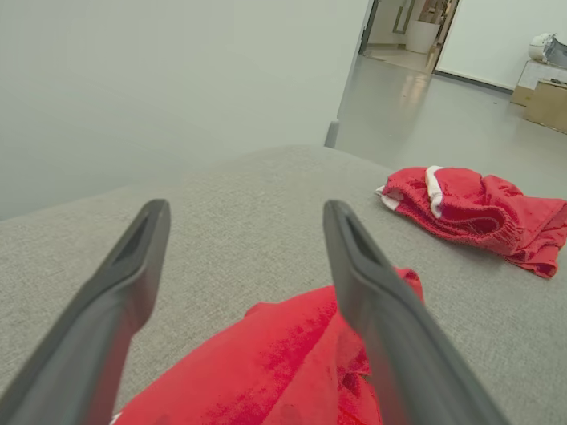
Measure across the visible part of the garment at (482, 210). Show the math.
Real size ≈ 18.1 cm
Edges: (391, 175), (564, 242)
Apparent size = sqrt((564 - 391)^2 + (242 - 175)^2) = 186 px
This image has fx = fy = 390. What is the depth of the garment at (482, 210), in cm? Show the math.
Depth = focal length * real size / apparent size = 390 * 18.1 / 186 = 38.0 cm
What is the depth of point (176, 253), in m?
0.289
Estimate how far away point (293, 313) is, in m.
0.185
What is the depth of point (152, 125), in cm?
72.9
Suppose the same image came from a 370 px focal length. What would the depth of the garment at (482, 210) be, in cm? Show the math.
Depth = focal length * real size / apparent size = 370 * 18.1 / 186 = 36.0 cm
